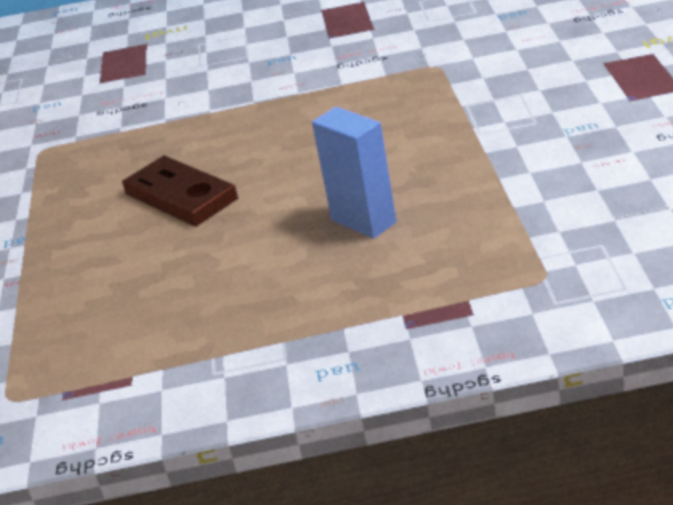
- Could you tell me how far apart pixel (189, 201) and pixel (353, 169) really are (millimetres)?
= 171
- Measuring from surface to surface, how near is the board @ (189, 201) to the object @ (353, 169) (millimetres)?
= 99
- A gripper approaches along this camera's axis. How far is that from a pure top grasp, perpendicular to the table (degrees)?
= 54
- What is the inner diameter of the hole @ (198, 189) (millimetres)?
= 23
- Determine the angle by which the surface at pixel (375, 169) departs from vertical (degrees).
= 0
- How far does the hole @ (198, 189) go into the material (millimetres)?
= 9
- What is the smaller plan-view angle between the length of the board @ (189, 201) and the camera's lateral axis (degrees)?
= 44
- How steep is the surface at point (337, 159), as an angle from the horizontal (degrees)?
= 90
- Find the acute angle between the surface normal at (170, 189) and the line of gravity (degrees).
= 0
